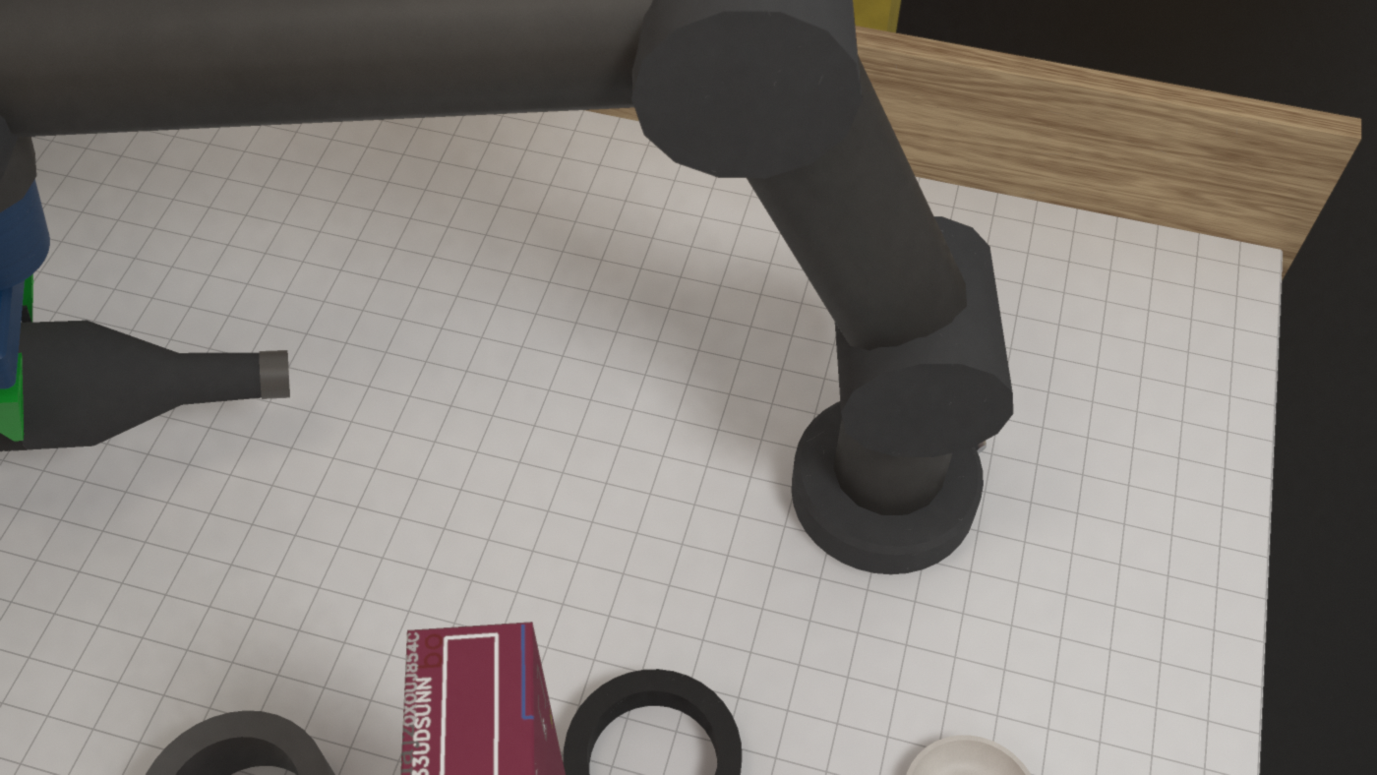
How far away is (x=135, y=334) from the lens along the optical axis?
3.295 ft

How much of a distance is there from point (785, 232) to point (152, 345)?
0.41 m

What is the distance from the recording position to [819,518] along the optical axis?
2.891 ft

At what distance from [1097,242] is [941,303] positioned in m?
0.39

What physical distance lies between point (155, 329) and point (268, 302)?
0.08 m

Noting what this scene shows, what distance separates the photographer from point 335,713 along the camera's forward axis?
2.763 feet

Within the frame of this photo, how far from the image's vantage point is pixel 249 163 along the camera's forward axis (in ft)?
3.61

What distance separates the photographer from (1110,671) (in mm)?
858

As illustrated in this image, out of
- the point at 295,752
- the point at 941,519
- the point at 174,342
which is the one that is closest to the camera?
the point at 295,752

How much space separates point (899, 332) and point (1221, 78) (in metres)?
1.64

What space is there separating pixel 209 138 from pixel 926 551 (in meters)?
0.66

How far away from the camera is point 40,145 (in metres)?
1.11

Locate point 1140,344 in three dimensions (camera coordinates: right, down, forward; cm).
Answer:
(32.5, -3.1, 100.0)

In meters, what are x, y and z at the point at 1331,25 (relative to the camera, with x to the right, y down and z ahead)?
(1.018, -0.574, 2.200)

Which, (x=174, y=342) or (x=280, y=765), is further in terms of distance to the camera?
(x=174, y=342)

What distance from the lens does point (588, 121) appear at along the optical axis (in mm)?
1127

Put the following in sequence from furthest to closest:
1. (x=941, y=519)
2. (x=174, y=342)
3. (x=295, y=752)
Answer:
1. (x=174, y=342)
2. (x=941, y=519)
3. (x=295, y=752)

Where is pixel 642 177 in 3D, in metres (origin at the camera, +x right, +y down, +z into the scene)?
(-0.036, -0.165, 1.092)

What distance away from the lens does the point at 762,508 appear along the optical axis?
0.92 metres

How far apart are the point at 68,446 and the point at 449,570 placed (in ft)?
0.79

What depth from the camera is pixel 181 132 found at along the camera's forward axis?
3.673 feet

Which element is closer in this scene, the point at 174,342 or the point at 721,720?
the point at 721,720

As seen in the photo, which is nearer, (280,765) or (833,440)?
(280,765)
